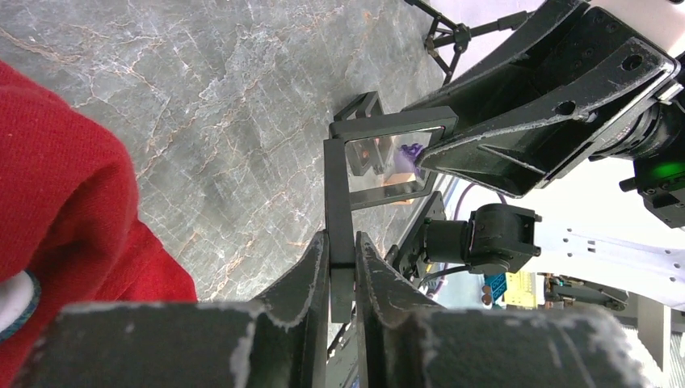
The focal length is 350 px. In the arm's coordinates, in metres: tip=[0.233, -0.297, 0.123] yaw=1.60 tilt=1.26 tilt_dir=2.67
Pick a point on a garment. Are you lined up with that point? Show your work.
Garment: pixel (77, 238)
Going straight down, the gripper lands at: (188, 238)
Offset right in the image ≈ -0.086 m
Offset up in the image ≈ 0.002 m
Image right, in the arm's axes = (cos(yaw), sin(yaw)) = (cos(1.60), sin(1.60)) = (-0.029, 1.000)
Image up, in the arm's axes = (-sin(yaw), cos(yaw)) = (-1.000, -0.029)
Move = offset right · image right + offset up · image up = -0.086 · (-0.029, 1.000) + 0.002 · (-1.000, -0.029) = (0.000, -0.086) m
New position = tip + move = (0.233, -0.297) + (0.000, -0.086) = (0.233, -0.383) m
Length of the move = √(0.000² + (-0.086)²) = 0.086 m
Lined up (within 0.02 m)? 0.086 ≥ 0.02, so no
